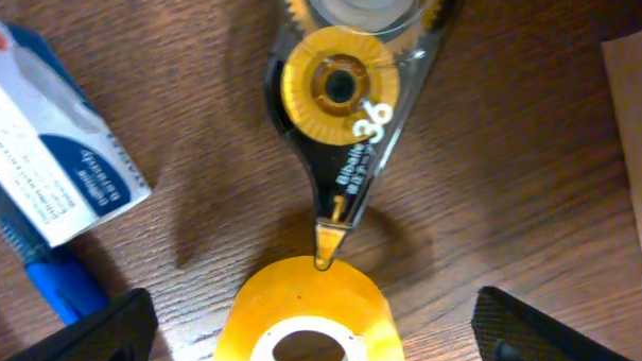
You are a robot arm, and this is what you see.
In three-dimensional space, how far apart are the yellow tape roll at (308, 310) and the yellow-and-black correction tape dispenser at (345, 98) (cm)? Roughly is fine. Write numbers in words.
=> six centimetres
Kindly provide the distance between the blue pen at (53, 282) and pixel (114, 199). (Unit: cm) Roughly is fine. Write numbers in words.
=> four centimetres
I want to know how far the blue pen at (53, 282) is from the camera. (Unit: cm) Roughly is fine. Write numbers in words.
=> ten centimetres
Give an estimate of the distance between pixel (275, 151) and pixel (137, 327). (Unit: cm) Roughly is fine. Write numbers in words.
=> six centimetres
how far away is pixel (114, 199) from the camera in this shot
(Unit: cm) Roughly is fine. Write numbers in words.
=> eight centimetres
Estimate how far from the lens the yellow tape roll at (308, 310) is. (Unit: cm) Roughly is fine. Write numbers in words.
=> nine centimetres
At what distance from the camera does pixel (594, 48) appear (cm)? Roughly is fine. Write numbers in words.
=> ten centimetres
